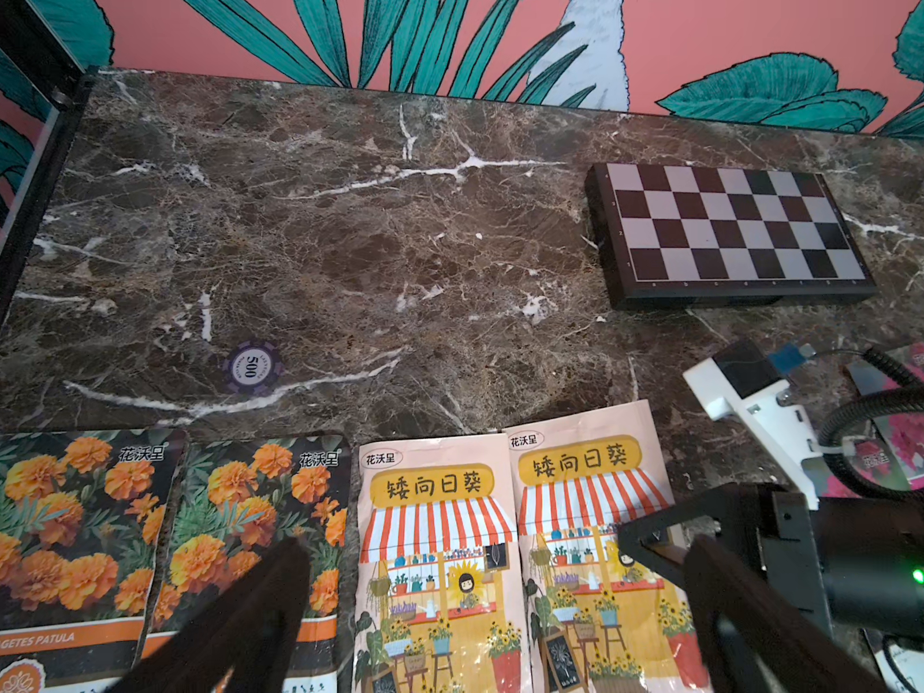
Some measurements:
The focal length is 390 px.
Query: Which one is less far from the gripper tips: the purple poker chip or the black-and-white chequered board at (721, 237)?
a) the purple poker chip b) the black-and-white chequered board
Result: a) the purple poker chip
